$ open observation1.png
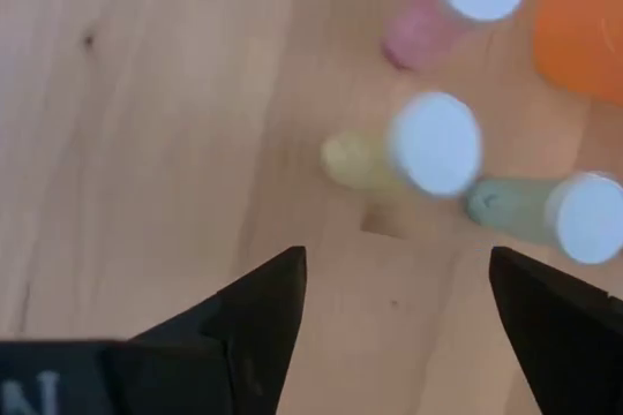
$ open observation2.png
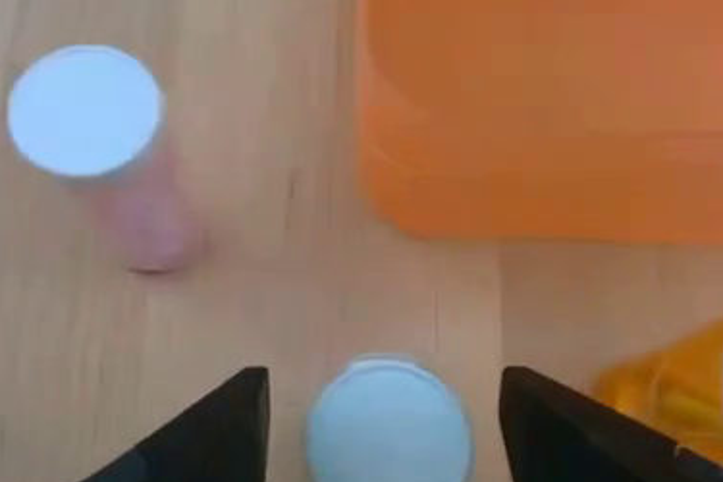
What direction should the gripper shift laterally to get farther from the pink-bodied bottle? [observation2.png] right
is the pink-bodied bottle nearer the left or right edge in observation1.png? right
